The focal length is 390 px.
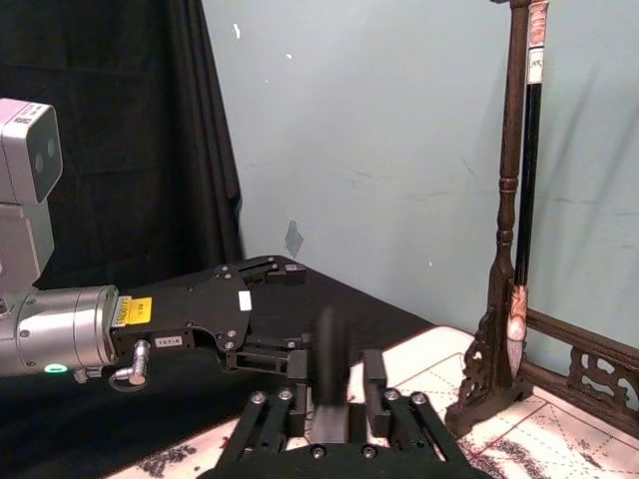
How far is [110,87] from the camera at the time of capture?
752 millimetres

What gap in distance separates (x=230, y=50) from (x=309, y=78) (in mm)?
293

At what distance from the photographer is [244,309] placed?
0.265m

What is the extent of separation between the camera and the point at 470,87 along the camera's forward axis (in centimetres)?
42.0

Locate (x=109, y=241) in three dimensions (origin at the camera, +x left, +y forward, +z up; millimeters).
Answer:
(431, 796, -3)

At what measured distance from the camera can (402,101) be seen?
497mm

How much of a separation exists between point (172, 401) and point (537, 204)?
40.3 centimetres

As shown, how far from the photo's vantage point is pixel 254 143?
82.0cm

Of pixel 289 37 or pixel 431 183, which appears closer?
pixel 431 183

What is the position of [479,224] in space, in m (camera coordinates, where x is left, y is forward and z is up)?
(-0.180, 0.440, 0.019)

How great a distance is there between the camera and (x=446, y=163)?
462mm

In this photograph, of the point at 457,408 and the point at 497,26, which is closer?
the point at 457,408

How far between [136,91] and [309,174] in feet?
1.343

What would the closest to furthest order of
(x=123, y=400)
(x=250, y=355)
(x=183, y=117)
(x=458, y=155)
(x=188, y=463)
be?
(x=250, y=355) → (x=188, y=463) → (x=123, y=400) → (x=458, y=155) → (x=183, y=117)

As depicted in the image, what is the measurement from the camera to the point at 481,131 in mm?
420

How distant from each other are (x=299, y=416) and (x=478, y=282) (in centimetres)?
36.8

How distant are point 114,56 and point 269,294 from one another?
564 mm

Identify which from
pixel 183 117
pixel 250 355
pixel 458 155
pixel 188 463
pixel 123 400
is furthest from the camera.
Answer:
pixel 183 117

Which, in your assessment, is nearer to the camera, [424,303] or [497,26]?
[497,26]

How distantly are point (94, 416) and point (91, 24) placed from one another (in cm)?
70.0

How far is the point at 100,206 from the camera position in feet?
2.540

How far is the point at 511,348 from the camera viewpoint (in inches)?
11.98

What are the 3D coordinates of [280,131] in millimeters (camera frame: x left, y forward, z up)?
(75, 730, 204)
